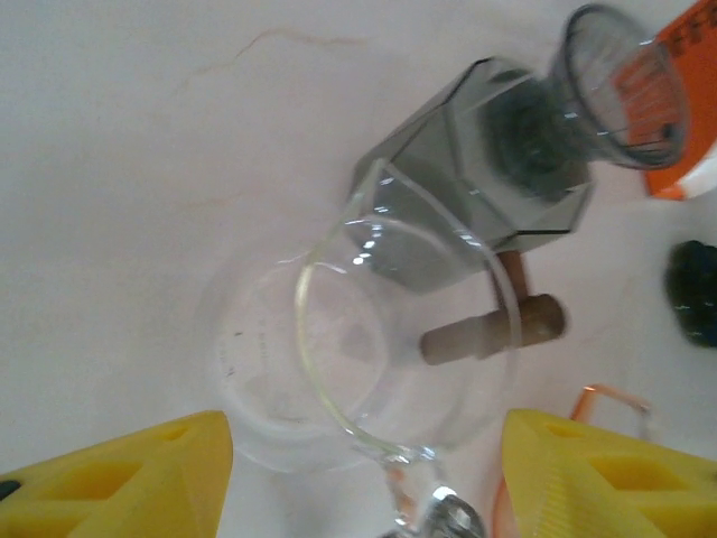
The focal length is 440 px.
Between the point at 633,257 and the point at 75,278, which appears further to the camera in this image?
the point at 633,257

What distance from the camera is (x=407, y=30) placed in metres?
0.307

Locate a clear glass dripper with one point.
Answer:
[370,349]

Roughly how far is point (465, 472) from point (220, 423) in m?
0.200

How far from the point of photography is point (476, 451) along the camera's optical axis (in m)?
0.254

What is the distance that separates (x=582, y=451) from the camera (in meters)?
0.070

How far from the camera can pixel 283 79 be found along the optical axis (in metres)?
0.257

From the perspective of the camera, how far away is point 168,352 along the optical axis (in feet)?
0.653

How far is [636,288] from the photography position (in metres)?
0.348

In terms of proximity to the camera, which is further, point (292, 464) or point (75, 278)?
point (292, 464)

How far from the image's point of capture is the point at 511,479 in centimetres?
8.9

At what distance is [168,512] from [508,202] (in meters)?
0.153

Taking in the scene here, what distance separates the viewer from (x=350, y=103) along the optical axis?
0.272 metres

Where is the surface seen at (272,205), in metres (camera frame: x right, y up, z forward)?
(-0.046, 0.034, 0.236)

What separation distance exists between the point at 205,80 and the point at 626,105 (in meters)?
0.274

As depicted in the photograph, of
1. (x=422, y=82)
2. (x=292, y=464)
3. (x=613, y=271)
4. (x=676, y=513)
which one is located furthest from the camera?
(x=613, y=271)

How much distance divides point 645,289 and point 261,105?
32.4cm

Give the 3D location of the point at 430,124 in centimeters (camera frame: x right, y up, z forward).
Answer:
(3.0, 6.0, 18.3)
